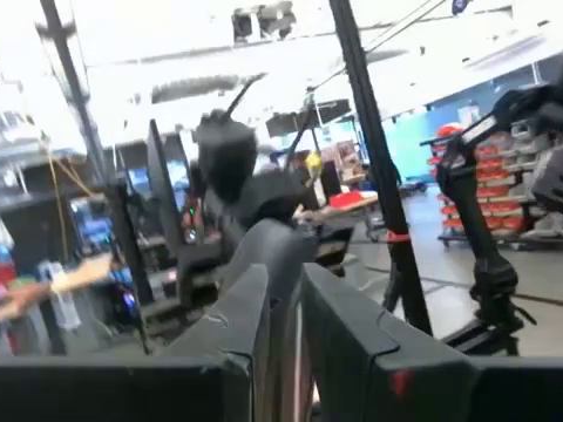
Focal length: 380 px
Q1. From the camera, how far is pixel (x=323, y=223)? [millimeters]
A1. roughly 463 millimetres

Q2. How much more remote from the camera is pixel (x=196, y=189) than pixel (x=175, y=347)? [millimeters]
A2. roughly 387 millimetres

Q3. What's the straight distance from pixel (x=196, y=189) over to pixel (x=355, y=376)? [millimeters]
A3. roughly 402 millimetres

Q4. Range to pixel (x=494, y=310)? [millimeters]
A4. roughly 917 millimetres

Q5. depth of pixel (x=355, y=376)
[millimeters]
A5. roughly 67 millimetres

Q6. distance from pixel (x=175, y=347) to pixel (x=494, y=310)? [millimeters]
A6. roughly 1017 millimetres

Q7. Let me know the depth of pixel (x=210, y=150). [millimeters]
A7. roughly 384 millimetres

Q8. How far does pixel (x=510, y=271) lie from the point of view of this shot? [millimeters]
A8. roughly 908 millimetres

